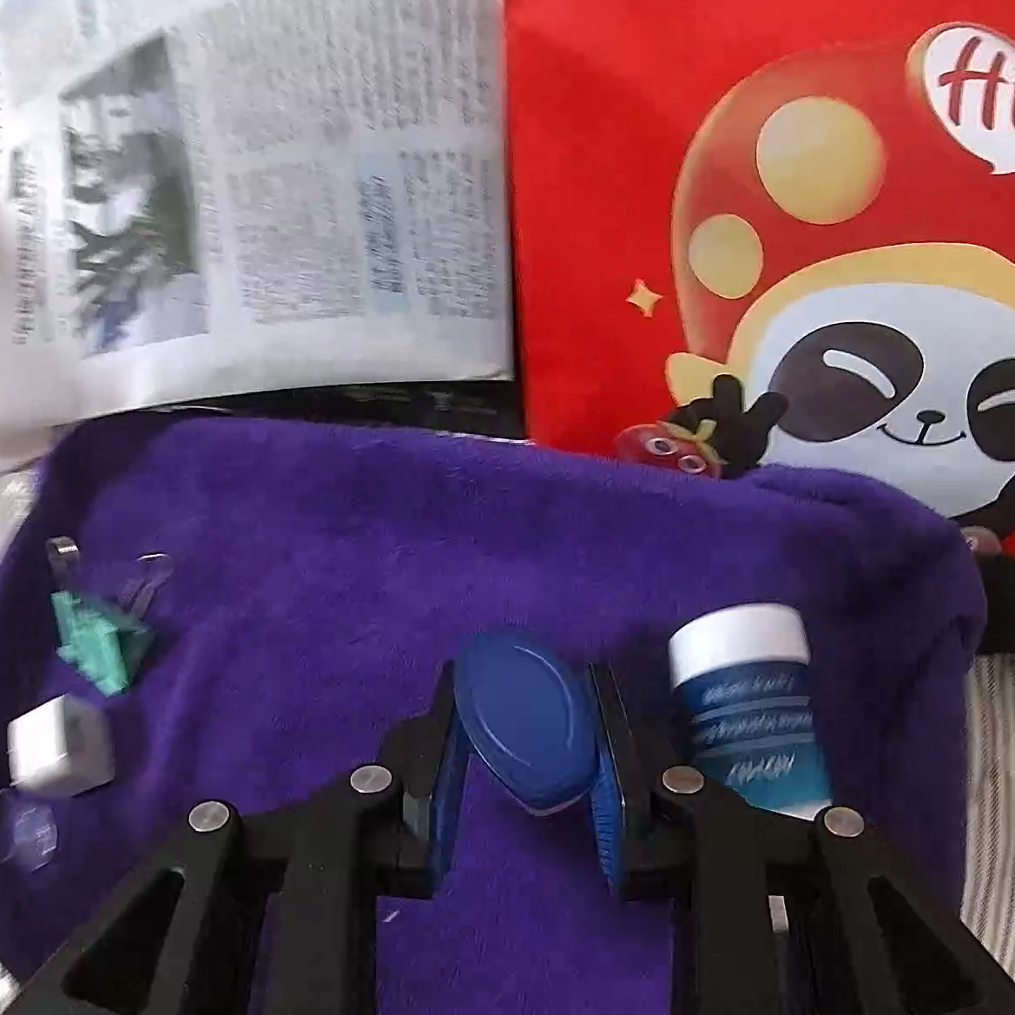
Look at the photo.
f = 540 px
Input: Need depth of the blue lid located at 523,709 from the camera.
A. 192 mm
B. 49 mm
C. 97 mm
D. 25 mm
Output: C
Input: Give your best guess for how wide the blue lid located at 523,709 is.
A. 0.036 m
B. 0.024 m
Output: B
